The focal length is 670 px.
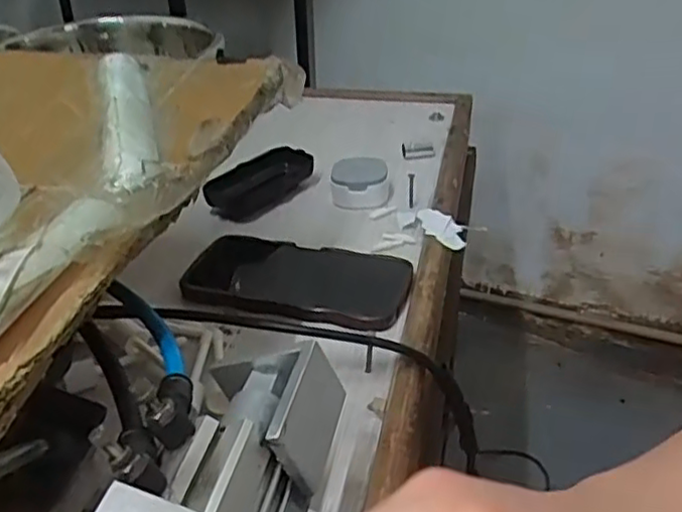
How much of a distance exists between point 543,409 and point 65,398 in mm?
1210

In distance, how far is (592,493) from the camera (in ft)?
0.661

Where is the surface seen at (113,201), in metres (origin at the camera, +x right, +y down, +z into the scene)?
(-0.101, -0.024, 0.298)

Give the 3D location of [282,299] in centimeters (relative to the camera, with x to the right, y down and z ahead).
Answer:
(-4.3, 3.2, 49.8)

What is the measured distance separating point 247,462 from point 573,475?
1207 mm

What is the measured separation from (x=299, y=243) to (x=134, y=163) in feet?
0.847

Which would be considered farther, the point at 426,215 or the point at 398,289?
the point at 426,215

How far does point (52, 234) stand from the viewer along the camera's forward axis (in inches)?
10.67

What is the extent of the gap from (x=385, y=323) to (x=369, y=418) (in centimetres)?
8.6

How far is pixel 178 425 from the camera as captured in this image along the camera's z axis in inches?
10.34

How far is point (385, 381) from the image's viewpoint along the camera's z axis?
1.413 ft

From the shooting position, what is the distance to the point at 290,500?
0.910ft

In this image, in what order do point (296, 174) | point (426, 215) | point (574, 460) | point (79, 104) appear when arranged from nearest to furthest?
1. point (79, 104)
2. point (426, 215)
3. point (296, 174)
4. point (574, 460)

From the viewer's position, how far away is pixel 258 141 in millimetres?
794

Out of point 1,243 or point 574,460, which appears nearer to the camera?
point 1,243

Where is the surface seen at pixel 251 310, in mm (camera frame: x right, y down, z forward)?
(-66, 40, 492)

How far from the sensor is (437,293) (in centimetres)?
50.1

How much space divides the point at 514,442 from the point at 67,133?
1154mm

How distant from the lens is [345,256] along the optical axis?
0.527 metres

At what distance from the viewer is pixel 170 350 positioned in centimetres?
31.0

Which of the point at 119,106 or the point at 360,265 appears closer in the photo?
the point at 119,106

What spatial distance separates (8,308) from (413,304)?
307mm

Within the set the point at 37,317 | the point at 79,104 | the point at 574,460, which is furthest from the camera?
the point at 574,460
